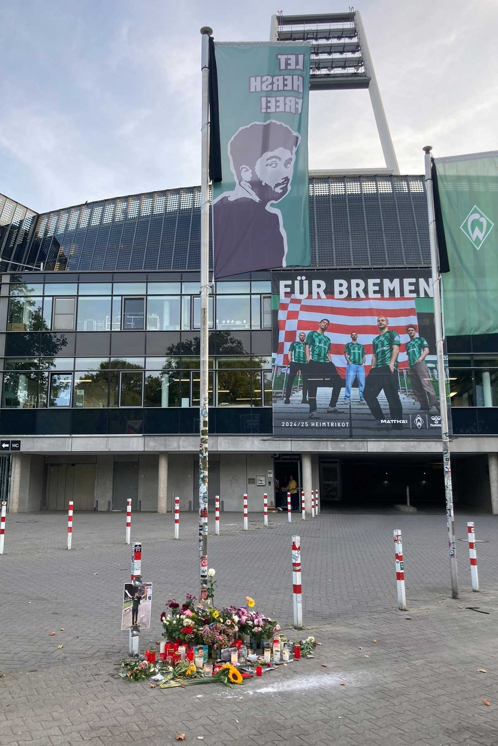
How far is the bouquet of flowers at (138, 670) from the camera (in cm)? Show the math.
Edges: (118, 672), (157, 670)
Real size ≈ 37.8 cm
Apparent size = √((157 − 118)² + (672 − 670)²) = 39 px
Focal length ≈ 580 px
Depth = focal length × real size ÷ apparent size = 580 × 37.8 ÷ 39 = 562.2 cm
